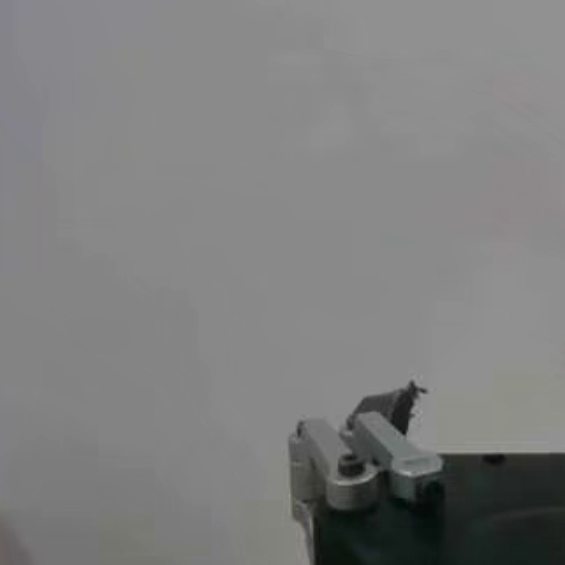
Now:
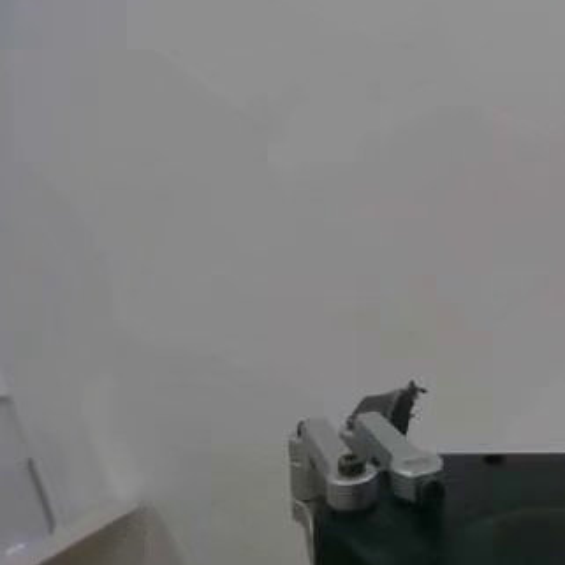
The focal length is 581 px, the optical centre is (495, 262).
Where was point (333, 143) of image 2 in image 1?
[202, 109]
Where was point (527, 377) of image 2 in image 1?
[420, 351]
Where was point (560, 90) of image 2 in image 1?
[446, 58]
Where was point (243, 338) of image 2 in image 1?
[105, 325]
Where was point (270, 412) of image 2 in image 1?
[140, 404]
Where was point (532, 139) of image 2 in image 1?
[418, 108]
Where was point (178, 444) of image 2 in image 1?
[29, 447]
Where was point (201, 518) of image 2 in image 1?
[61, 526]
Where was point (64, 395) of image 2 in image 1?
out of view
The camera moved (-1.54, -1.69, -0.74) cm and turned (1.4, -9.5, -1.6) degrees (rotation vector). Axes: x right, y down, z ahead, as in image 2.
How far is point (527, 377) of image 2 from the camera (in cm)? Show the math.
Match in image 1: (420, 351)
Lens distortion: small
Corrected for the turn = (420, 351) rotated by (-1.4, 9.5, 1.6) degrees = (514, 364)
Shift in x = 514 - 527 = -13 px
Pixels from centre = 514 - 495 = 19 px
Depth = (focal length × move right - pixels from centre × move ahead) / shift = (581 × (-1.54) - 19 × (-0.74)) / (-13) = (-894.74 - (-14.06)) / (-13) = -880.68 / (-13) = 67.7 cm
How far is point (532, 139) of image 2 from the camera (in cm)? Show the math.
Match in image 1: (418, 108)
Lens distortion: small
Corrected for the turn = (418, 108) rotated by (-1.4, 9.5, 1.6) degrees = (519, 123)
Shift in y = 123 - 139 = -16 px
Pixels from centre = 123 - 262 = -139 px
Depth = (focal length × move down - pixels from centre × move ahead) / shift = (581 × (-1.69) - (-139) × (-0.74)) / (-16) = (-981.89 - 102.86) / (-16) = -1084.75 / (-16) = 67.8 cm
